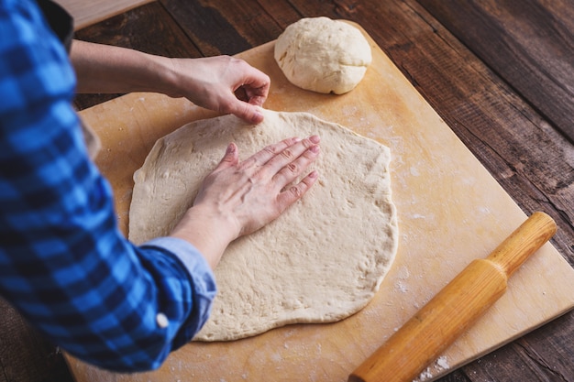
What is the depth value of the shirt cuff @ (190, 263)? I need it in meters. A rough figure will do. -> 1.0 m
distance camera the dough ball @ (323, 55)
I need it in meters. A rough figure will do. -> 1.4 m
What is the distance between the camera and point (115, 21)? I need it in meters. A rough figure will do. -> 1.7 m
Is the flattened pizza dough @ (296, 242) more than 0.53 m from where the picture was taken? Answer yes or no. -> yes
